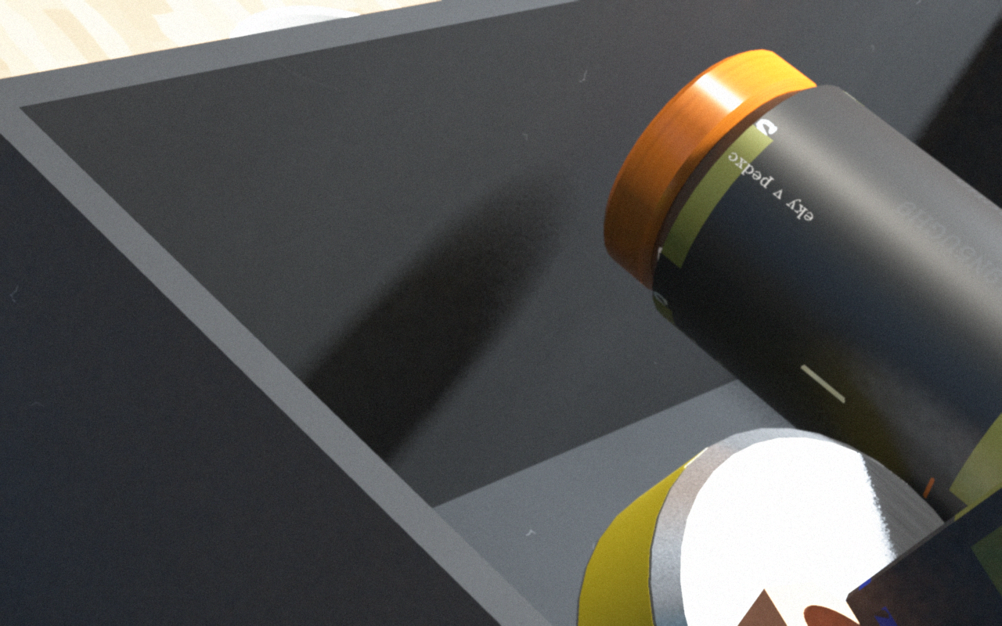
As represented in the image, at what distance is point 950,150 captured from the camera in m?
0.715

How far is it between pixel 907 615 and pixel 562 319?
0.209 m

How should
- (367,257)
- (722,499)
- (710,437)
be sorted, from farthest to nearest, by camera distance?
(710,437) > (367,257) > (722,499)

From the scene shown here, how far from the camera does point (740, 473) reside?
45.7 centimetres

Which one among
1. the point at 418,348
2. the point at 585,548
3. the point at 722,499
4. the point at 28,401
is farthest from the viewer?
the point at 585,548

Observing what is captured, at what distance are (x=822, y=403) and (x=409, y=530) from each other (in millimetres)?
177

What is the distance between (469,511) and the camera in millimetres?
624

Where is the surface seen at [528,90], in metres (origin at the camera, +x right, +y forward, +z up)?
(0.006, 0.507, 0.048)

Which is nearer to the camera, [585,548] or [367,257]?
[367,257]

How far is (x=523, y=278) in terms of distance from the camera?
1.861ft

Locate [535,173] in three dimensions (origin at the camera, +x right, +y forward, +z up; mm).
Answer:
(8, 535, 32)

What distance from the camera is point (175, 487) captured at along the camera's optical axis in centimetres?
36.9

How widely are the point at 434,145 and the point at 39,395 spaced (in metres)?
0.133

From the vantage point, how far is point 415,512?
342 millimetres

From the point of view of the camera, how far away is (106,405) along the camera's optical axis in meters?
0.375

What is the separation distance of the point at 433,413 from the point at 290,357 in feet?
0.259

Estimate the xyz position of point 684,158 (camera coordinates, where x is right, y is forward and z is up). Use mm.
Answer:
(40, 510, 33)

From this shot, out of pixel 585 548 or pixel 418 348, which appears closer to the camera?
pixel 418 348

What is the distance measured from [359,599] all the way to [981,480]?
172 mm

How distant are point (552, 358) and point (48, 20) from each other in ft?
0.747

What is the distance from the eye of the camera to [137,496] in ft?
1.231

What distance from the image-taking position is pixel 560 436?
0.651 metres
